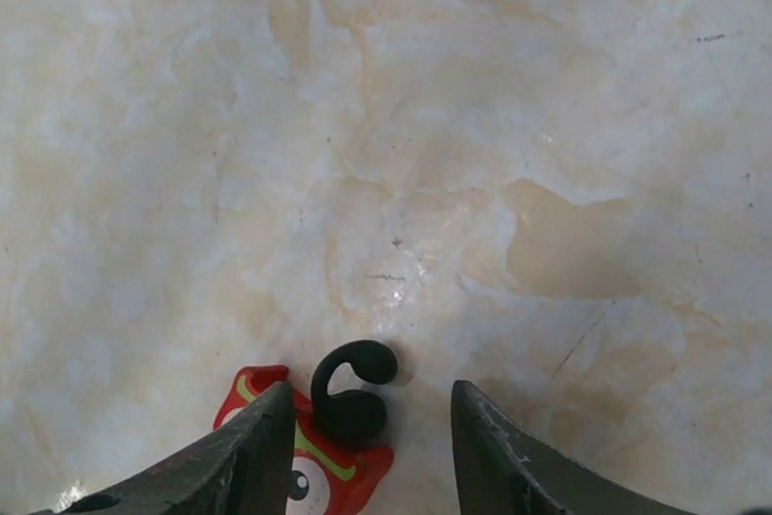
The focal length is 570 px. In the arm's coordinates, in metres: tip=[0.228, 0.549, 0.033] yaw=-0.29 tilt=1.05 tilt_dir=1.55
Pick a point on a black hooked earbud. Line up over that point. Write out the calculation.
Black hooked earbud: at (352, 413)
Going straight down, the gripper lands at: (386, 394)
Offset right in the image ≈ -0.007 m
Offset up in the image ≈ -0.006 m
Image right, in the arm's axes = (cos(yaw), sin(yaw)) = (cos(-0.29), sin(-0.29)) = (0.958, -0.286)
Image up, in the arm's axes = (-sin(yaw), cos(yaw)) = (0.286, 0.958)
Move = offset right * image right + offset up * image up = -0.007 * (0.958, -0.286) + (-0.006) * (0.286, 0.958) = (-0.008, -0.004) m
New position = tip + move = (0.228, 0.549) + (-0.008, -0.004) = (0.220, 0.545) m
Distance to move = sqrt((-0.008)^2 + (-0.004)^2) = 0.009 m
Lined up already (within 0.02 m)? 0.009 < 0.02, so yes
